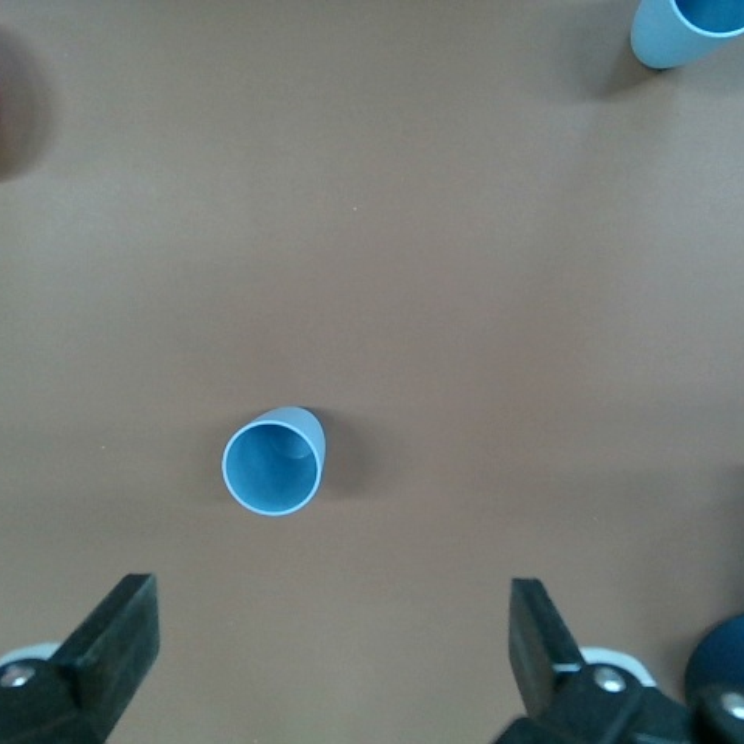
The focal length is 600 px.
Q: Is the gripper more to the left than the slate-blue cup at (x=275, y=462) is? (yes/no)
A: No.
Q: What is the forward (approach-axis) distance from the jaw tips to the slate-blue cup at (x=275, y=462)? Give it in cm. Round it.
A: 38
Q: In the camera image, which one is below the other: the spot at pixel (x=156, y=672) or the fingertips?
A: The spot at pixel (x=156, y=672).
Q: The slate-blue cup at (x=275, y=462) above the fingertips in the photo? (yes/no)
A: Yes.
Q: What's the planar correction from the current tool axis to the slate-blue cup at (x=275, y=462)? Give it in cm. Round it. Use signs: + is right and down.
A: -8, 7
